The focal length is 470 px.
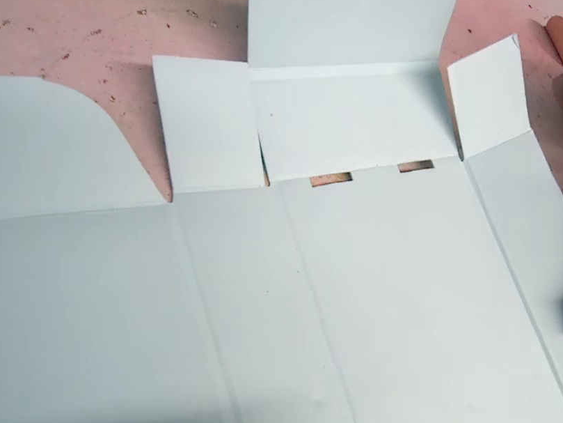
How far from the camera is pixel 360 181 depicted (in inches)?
8.33

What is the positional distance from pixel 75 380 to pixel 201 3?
0.540 ft

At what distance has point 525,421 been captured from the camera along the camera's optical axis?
0.176 metres

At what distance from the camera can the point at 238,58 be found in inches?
9.21

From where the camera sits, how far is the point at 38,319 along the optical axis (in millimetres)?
156

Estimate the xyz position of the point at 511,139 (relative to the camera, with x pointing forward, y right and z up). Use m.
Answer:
(0.243, 0.125, 0.036)

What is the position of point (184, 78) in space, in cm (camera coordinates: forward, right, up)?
(20.3, -3.4, 4.5)

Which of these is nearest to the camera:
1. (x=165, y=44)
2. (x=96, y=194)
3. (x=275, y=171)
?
(x=96, y=194)

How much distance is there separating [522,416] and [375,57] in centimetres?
17.2

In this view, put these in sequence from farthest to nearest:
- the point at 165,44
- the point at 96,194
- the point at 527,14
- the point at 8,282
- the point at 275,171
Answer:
the point at 527,14
the point at 165,44
the point at 275,171
the point at 96,194
the point at 8,282

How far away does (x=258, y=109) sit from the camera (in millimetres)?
211

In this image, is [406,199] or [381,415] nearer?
[381,415]

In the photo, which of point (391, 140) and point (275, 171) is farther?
point (391, 140)

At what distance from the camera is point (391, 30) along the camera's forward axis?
23.2cm

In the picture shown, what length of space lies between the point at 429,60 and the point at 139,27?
136 millimetres

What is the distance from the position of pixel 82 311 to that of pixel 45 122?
0.066 meters

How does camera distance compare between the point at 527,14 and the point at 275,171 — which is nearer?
the point at 275,171

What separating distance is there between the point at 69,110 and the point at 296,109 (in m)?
0.084

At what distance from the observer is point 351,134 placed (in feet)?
0.725

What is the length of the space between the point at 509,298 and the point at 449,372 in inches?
2.00

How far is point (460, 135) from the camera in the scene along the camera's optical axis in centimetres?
23.2

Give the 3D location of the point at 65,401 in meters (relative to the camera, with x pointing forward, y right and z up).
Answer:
(0.146, -0.061, -0.053)

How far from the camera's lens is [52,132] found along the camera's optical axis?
18.8cm
